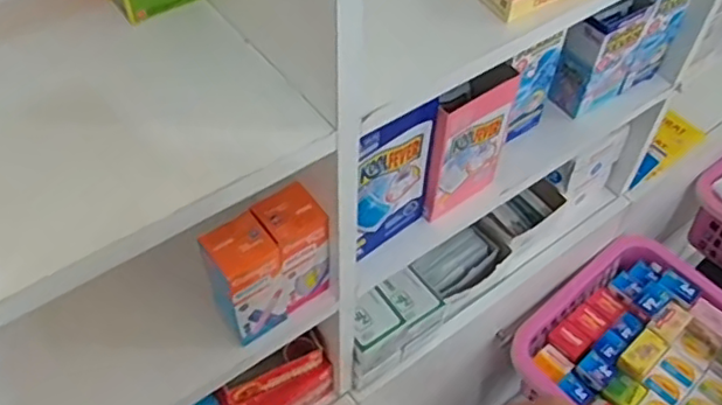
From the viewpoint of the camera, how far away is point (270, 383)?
712 mm

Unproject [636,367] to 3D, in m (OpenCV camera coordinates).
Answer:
(0.374, 0.223, 0.930)

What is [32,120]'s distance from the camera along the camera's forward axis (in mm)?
463

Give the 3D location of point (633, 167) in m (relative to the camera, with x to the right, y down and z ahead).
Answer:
(0.388, -0.050, 0.965)

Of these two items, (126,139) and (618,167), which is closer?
(126,139)

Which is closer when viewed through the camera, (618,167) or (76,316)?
(76,316)

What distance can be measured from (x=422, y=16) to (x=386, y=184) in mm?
149

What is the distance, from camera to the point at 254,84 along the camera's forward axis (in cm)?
47.8

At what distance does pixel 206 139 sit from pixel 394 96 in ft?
0.441

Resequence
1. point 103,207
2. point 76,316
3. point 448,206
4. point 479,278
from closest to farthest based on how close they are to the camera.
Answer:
point 103,207 < point 76,316 < point 448,206 < point 479,278

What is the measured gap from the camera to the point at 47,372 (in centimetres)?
57.5

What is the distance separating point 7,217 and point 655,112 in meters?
0.728

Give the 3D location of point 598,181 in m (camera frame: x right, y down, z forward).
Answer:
(0.342, -0.031, 0.977)

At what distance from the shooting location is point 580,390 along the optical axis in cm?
91.4

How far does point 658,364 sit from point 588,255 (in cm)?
18.9

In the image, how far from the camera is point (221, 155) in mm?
440

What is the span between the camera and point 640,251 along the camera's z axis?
102.4 cm

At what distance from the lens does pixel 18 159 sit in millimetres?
440

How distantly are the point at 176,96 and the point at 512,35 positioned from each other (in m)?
0.256

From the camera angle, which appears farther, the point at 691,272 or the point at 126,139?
the point at 691,272

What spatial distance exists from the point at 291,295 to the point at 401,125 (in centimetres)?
17.2

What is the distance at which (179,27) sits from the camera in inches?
20.36

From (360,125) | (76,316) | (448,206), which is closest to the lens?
(360,125)
